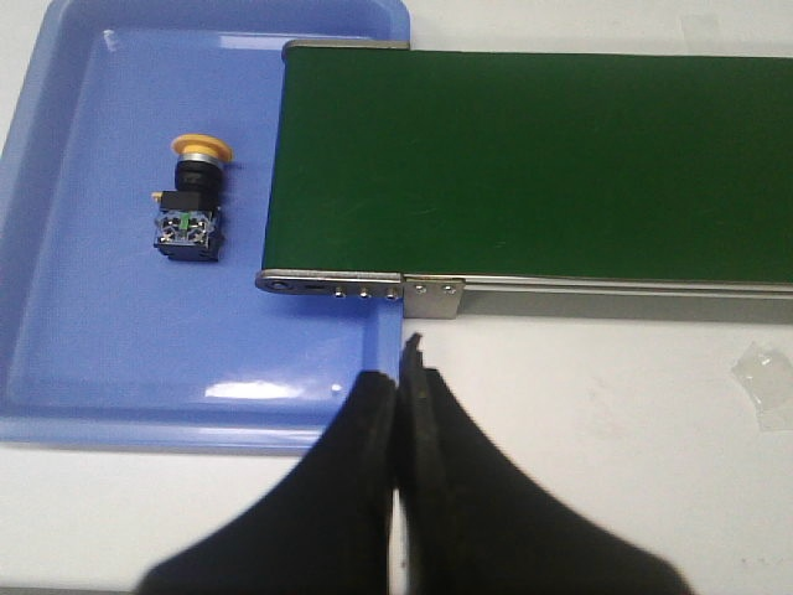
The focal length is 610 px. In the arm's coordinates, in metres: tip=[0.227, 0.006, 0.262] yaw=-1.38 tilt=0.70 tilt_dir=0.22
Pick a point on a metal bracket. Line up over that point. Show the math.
Metal bracket: at (430, 296)
Where the gripper would land: (389, 476)
Offset right in the image ~ 0.019 m
Offset up in the image ~ 0.095 m
Image right, in the arm's axes = (cos(yaw), sin(yaw)) = (cos(-1.38), sin(-1.38)) = (0.190, -0.982)
Image up, in the arm's axes = (-sin(yaw), cos(yaw)) = (0.982, 0.190)
Move = offset right * image right + offset up * image up = 0.019 * (0.190, -0.982) + 0.095 * (0.982, 0.190) = (0.097, -0.001) m
Target = tip + move = (0.227, 0.006) + (0.097, -0.001) = (0.324, 0.005) m
Distance to move = sqrt(0.097**2 + (-0.001)**2) = 0.097 m
Lined up to begin with (within 0.02 m)? 0.097 >= 0.02, so no
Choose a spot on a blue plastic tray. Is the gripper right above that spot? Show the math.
Blue plastic tray: at (133, 347)
Where the gripper would land: (389, 476)
Offset right in the image ~ -0.159 m
Offset up in the image ~ 0.072 m
Image right, in the arm's axes = (cos(yaw), sin(yaw)) = (cos(-1.38), sin(-1.38)) = (0.190, -0.982)
Image up, in the arm's axes = (-sin(yaw), cos(yaw)) = (0.982, 0.190)
Move = offset right * image right + offset up * image up = -0.159 * (0.190, -0.982) + 0.072 * (0.982, 0.190) = (0.040, 0.170) m
Target = tip + move = (0.227, 0.006) + (0.040, 0.170) = (0.267, 0.176) m
Distance to move = sqrt(0.040**2 + 0.170**2) = 0.175 m
Lined up (within 0.02 m)? 0.175 >= 0.02, so no
